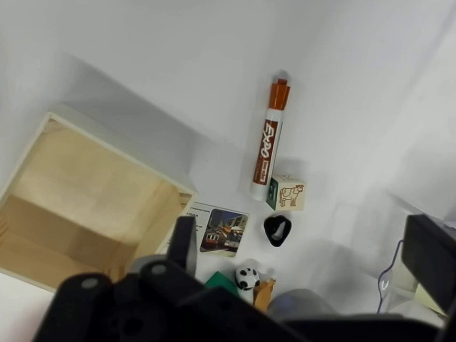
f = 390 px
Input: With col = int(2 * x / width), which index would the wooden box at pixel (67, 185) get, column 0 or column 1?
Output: column 0
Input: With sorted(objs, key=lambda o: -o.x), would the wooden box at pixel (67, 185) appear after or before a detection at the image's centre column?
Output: after
